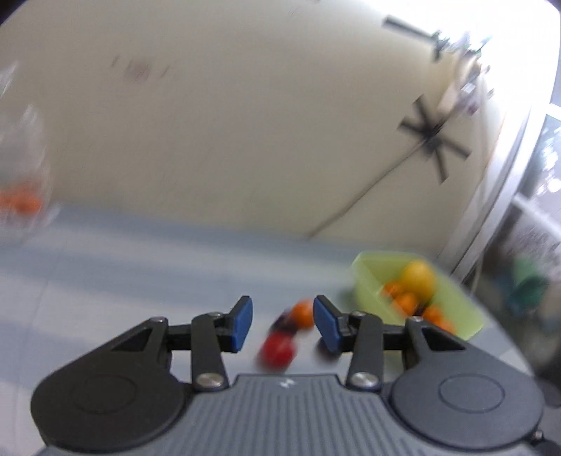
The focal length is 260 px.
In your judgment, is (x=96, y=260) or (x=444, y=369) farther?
(x=96, y=260)

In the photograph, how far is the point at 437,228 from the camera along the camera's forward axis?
565 mm

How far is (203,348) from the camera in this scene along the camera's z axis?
7.5 cm

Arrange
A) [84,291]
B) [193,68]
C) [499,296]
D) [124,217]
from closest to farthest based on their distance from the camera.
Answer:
[84,291]
[193,68]
[124,217]
[499,296]

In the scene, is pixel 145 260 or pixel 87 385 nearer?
pixel 87 385

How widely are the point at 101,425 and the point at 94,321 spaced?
197 mm

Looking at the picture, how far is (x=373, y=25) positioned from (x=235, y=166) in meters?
0.308

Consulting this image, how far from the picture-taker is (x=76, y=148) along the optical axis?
0.261m

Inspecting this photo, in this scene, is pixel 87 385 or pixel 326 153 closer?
pixel 87 385

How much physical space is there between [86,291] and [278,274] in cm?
23.3

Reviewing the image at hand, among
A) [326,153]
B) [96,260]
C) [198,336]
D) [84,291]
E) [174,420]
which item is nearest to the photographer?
[174,420]

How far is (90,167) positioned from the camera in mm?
284

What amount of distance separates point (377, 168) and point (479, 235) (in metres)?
0.389

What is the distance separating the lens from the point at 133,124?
278mm

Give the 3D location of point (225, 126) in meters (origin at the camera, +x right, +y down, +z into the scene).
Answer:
(-0.082, -0.154, 0.321)

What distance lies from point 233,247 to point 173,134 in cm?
18.0

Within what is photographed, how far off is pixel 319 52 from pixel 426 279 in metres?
0.351

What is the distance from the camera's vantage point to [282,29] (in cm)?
26.0

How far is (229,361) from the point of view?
0.661ft

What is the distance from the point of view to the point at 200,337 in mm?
83

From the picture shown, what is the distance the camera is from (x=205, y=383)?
57 millimetres

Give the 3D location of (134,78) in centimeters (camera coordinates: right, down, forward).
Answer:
(-19.4, -20.8, 24.3)

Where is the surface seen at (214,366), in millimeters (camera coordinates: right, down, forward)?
(-21, 35, 66)
